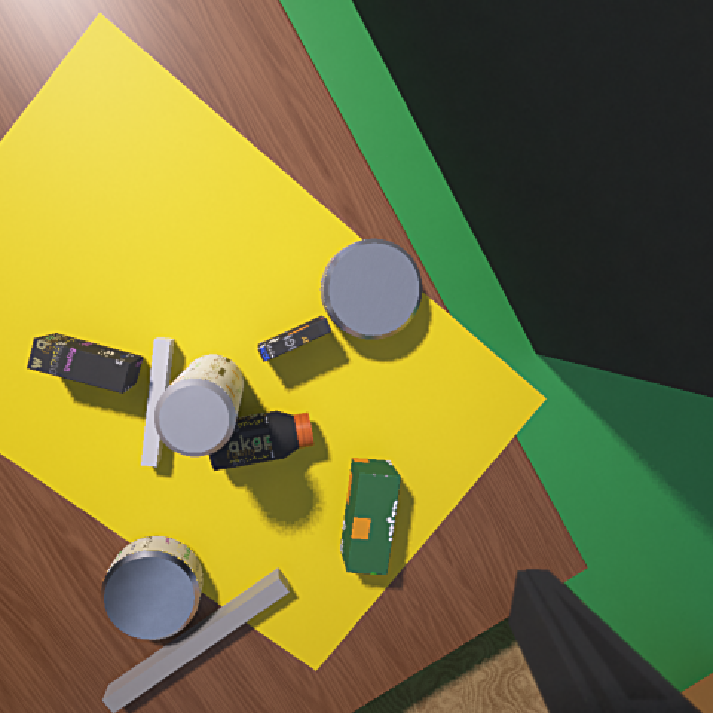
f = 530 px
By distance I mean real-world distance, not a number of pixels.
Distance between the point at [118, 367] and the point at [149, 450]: 8.3 cm
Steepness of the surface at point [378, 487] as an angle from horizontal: 0 deg
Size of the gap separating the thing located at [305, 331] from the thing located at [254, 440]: 4.7 cm
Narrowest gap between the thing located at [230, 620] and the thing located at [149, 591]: 1.8 cm
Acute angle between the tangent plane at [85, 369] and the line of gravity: 90 deg
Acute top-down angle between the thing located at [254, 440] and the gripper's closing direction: 10 deg
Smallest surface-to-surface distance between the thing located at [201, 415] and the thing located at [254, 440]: 0.4 cm
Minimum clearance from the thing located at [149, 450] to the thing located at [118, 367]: 1.1 cm
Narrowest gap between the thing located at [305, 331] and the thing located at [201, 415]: 2.4 cm
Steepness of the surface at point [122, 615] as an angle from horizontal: 0 deg
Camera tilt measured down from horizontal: 78 deg
